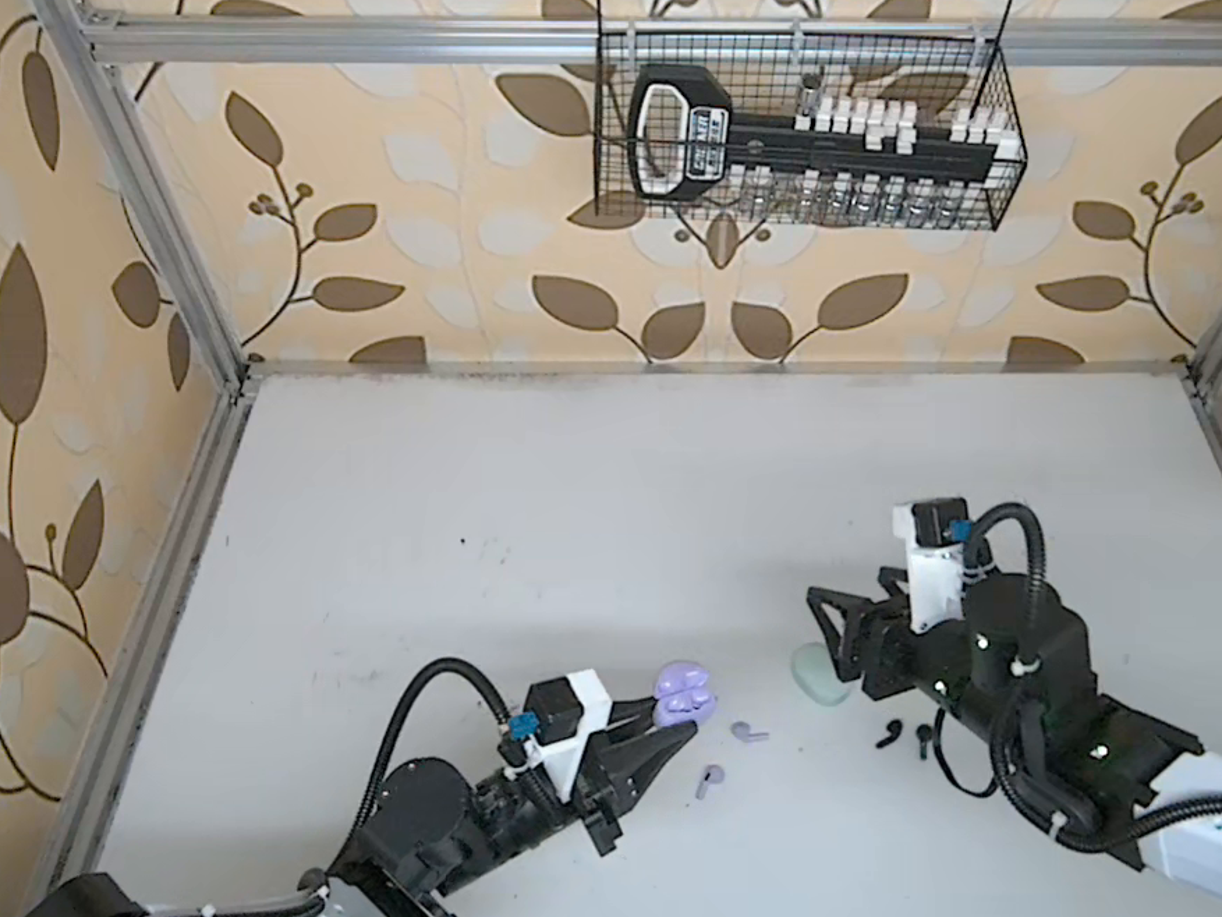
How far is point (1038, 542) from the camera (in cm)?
57.7
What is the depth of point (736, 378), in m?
1.235
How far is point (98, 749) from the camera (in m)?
0.979
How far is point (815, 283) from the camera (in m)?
1.169
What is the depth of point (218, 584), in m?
1.063
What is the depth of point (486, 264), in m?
1.144
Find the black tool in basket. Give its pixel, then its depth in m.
(687, 140), 0.854 m
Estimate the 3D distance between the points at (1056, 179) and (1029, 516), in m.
0.607
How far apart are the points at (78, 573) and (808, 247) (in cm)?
81.3
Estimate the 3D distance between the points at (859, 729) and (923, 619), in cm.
26.1
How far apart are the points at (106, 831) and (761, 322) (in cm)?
84.6
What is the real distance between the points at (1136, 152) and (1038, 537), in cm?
64.7
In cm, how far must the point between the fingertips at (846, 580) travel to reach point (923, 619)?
10.4
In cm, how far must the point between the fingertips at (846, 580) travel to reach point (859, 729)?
20.0
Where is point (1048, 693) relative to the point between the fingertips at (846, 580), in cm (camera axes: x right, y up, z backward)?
7.9, -4.4, 21.1
